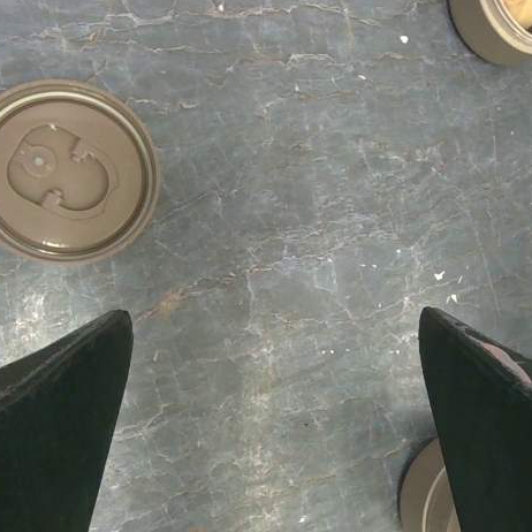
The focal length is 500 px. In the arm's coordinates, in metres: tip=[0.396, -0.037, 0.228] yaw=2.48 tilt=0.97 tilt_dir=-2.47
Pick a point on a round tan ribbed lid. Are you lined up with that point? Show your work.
Round tan ribbed lid: pixel (59, 168)
Going straight down, the gripper lands at: (176, 297)
Gap right in the image ≈ -0.077 m
Gap up in the image ≈ 0.084 m
Image right, in the arm's axes = (cos(yaw), sin(yaw)) = (cos(2.48), sin(2.48)) = (-0.789, 0.614)
Image up, in the arm's axes = (-sin(yaw), cos(yaw)) = (-0.614, -0.789)
Move = gap right · image right + gap up · image up = -0.077 · (-0.789, 0.614) + 0.084 · (-0.614, -0.789) = (0.009, -0.114) m
Target = tip + move = (0.396, -0.037) + (0.009, -0.114) = (0.405, -0.151) m
Length of the move = √(0.009² + (-0.114)²) = 0.114 m
Lined up (within 0.02 m)? 0.114 ≥ 0.02, so no
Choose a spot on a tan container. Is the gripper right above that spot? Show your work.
Tan container: pixel (496, 37)
Going straight down, the gripper lands at: (176, 297)
Gap right in the image ≈ 0.254 m
Gap up in the image ≈ 0.211 m
Image right, in the arm's axes = (cos(yaw), sin(yaw)) = (cos(2.48), sin(2.48)) = (-0.789, 0.614)
Image up, in the arm's axes = (-sin(yaw), cos(yaw)) = (-0.614, -0.789)
Move = gap right · image right + gap up · image up = 0.254 · (-0.789, 0.614) + 0.211 · (-0.614, -0.789) = (-0.330, -0.011) m
Target = tip + move = (0.396, -0.037) + (-0.330, -0.011) = (0.066, -0.048) m
Length of the move = √((-0.330)² + (-0.011)²) = 0.330 m
Lined up (within 0.02 m)? 0.330 ≥ 0.02, so no
